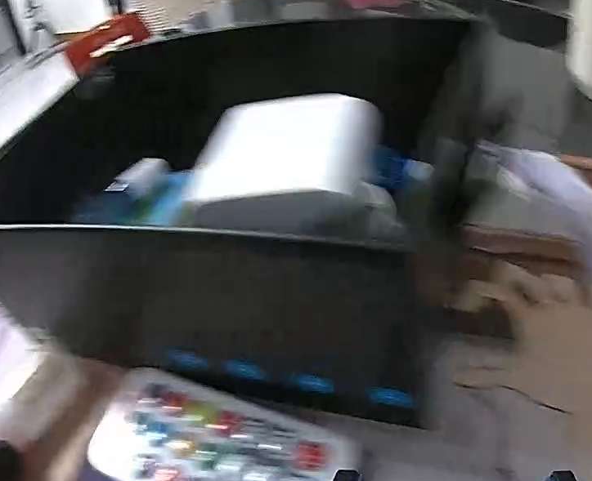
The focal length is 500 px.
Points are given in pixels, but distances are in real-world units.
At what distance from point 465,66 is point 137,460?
0.149 meters

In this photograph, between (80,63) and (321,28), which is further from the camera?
(80,63)

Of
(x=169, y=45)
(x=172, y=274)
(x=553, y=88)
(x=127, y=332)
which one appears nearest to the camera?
(x=172, y=274)

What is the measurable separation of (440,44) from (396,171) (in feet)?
0.173

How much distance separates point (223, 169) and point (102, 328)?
71 mm

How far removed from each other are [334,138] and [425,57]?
0.242 ft

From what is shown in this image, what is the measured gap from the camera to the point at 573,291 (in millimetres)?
152

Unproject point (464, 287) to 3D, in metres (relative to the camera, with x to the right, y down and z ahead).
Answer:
(0.057, 0.016, 0.164)

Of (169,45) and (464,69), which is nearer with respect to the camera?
(464,69)

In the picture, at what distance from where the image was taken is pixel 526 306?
6.01 inches

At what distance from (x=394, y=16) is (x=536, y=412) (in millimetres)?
141

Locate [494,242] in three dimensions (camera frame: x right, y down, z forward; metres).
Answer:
(0.072, 0.000, 0.176)

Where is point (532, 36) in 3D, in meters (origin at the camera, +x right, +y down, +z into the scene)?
(0.164, -0.168, 0.337)

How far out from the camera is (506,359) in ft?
0.461

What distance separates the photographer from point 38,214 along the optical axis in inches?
7.67

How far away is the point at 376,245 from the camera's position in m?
0.085

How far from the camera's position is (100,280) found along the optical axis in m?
0.130

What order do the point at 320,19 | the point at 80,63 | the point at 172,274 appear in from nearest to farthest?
the point at 172,274
the point at 320,19
the point at 80,63

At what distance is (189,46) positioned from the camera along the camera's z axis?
0.205 meters

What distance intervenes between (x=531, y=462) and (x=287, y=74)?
16.5cm

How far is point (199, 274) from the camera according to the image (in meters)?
0.110

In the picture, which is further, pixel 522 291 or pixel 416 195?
pixel 522 291

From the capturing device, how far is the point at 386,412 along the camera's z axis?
0.425 feet
